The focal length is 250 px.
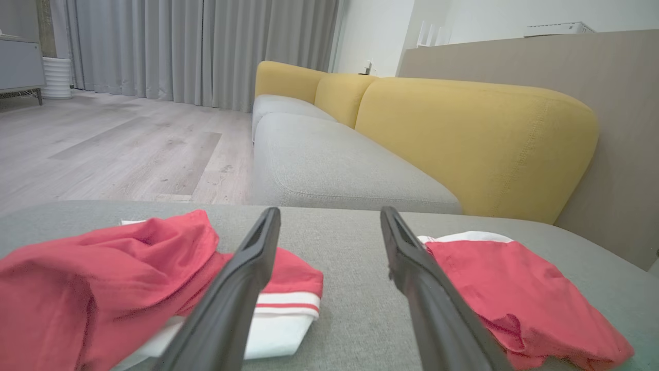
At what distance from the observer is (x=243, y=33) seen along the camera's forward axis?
3020mm

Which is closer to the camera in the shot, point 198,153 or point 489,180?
point 489,180

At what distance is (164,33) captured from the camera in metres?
2.791

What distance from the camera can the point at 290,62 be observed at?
330.3cm

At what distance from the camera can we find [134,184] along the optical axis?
1.098 m

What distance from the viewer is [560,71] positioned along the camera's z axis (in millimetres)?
829

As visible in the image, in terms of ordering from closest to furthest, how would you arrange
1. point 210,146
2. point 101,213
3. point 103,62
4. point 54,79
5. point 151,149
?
point 101,213, point 151,149, point 210,146, point 54,79, point 103,62

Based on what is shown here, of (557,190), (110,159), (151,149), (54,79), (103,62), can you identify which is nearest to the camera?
(557,190)

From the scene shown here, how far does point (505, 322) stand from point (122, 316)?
27.9 centimetres

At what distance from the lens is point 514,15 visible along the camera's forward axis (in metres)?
1.269

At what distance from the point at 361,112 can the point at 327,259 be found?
1.458 meters

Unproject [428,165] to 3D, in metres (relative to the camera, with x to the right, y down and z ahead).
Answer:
(0.371, -0.120, 0.953)

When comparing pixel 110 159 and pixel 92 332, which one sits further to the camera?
pixel 110 159

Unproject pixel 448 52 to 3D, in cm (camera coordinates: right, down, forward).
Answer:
(64.4, -79.3, 135.1)

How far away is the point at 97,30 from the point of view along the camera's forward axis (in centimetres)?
259.4

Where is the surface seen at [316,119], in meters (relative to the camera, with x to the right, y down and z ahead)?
(-0.077, -0.443, 1.439)

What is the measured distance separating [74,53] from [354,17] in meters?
3.126

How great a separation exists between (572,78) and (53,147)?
2.353m

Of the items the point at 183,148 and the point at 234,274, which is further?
the point at 183,148

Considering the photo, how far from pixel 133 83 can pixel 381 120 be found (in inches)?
126.29

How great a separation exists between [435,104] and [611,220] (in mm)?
641

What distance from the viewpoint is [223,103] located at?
3.293 metres

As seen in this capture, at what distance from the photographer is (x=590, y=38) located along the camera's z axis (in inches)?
29.33
